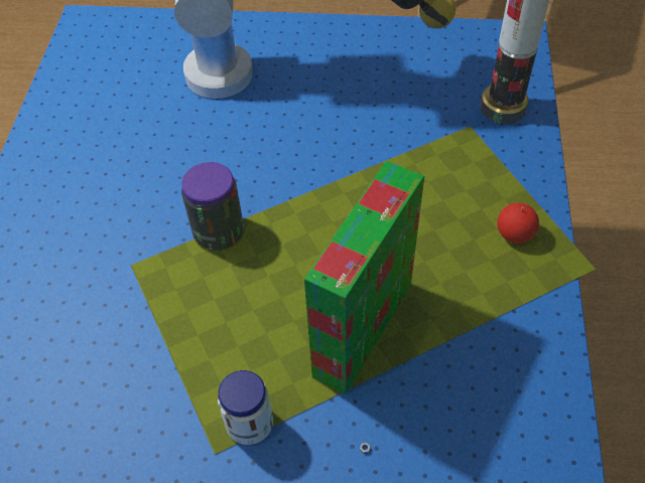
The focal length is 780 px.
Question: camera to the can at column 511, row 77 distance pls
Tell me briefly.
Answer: Approximately 4.5 feet.

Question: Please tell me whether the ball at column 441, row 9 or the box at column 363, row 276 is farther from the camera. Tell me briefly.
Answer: The ball sits farther back.

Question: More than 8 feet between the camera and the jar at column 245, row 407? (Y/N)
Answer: N

